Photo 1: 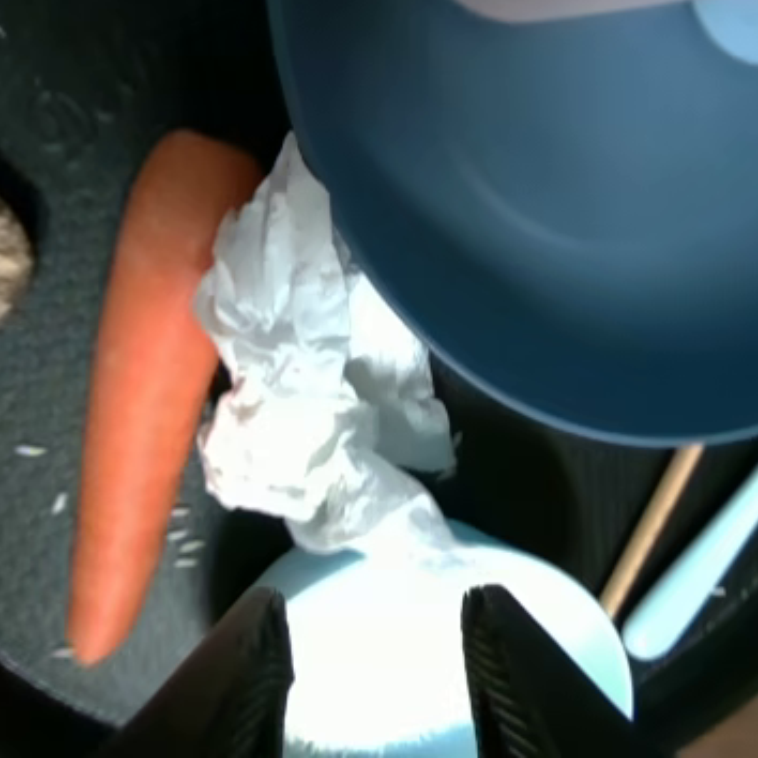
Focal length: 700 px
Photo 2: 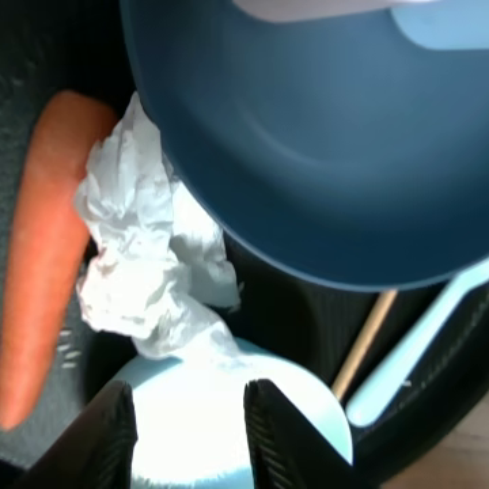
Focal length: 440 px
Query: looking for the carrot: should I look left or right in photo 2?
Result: left
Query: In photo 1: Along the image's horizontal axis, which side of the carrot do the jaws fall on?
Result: right
